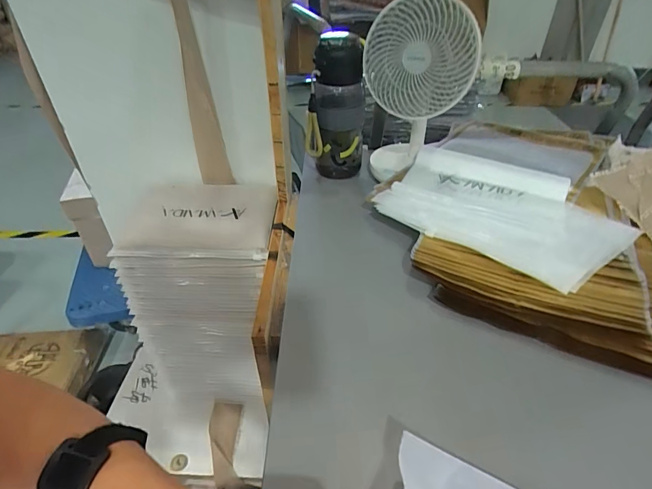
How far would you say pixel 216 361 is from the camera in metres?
0.68

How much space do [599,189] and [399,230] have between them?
0.31m

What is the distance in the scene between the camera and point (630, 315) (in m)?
0.40

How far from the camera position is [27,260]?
1.47 meters

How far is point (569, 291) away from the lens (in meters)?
0.43

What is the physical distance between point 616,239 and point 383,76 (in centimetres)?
40.2

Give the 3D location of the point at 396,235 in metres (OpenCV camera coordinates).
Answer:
(0.097, -0.013, 0.546)

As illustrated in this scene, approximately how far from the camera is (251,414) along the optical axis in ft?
2.45

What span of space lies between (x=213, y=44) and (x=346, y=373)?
1.577 ft

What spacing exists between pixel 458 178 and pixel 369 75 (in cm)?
21.7

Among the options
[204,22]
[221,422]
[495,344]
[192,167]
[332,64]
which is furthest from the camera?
[221,422]

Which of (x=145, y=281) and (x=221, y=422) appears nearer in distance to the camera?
(x=145, y=281)

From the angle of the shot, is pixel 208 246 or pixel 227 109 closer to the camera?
pixel 208 246

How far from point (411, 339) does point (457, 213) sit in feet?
0.61

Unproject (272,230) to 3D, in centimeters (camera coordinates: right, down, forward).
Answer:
(-7.7, -2.0, 56.8)

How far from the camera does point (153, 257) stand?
21.75 inches

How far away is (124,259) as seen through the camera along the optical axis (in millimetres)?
554

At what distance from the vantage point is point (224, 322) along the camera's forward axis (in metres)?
0.62

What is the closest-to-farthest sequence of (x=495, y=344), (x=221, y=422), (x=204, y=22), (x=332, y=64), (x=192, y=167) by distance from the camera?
(x=495, y=344) → (x=204, y=22) → (x=332, y=64) → (x=192, y=167) → (x=221, y=422)

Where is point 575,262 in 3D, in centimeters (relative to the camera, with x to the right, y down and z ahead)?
(28.6, 2.1, 45.1)

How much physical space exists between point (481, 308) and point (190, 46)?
1.532 ft

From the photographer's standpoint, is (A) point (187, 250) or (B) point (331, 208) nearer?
(A) point (187, 250)

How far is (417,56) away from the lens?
55.2cm
